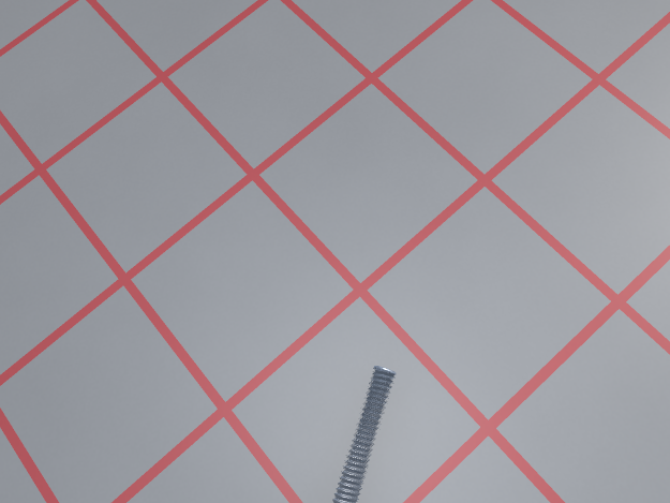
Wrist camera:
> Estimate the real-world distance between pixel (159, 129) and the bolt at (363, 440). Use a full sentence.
As the crow flies, pixel (159, 129) to the bolt at (363, 440) is 9.1 cm.
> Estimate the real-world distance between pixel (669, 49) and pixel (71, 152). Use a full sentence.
As the crow flies, pixel (669, 49) to pixel (71, 152) is 15.2 cm.
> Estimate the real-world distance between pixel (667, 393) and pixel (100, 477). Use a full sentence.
As the crow flies, pixel (667, 393) to pixel (100, 477) is 11.9 cm.
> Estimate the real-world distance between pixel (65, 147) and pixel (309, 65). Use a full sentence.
As the crow flies, pixel (65, 147) to pixel (309, 65) is 6.6 cm.
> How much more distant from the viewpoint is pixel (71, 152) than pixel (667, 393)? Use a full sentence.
The depth gap between pixel (667, 393) and the farther pixel (71, 152) is 2.9 cm.
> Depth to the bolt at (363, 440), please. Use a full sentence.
The camera depth at the bolt at (363, 440) is 11.0 cm.
